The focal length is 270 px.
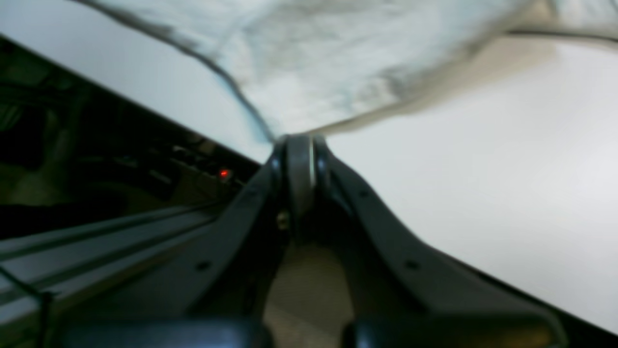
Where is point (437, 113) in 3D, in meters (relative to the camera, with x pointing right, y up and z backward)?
(0.078, 0.037, -0.162)

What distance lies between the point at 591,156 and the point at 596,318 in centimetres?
9.7

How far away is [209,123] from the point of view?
175 mm

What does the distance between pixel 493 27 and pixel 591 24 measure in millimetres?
61

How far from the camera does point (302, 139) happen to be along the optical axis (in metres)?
0.103

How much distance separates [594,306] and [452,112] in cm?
14.4

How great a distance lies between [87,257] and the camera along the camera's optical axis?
6.61 inches

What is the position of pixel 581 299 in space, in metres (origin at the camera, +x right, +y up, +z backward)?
(0.163, -0.075, -0.156)

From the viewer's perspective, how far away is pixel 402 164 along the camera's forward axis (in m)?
0.163

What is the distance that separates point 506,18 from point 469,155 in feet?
0.263

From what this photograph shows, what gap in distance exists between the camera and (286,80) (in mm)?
166

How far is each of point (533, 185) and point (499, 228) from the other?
0.032 m

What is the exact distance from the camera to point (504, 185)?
6.28 inches

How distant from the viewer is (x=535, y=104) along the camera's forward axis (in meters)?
0.158

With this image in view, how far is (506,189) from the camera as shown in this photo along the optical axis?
159 millimetres

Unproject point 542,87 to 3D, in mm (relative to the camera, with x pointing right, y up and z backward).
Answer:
(141, 53, -158)

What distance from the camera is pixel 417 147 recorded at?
0.532ft

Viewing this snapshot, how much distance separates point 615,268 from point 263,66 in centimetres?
24.5
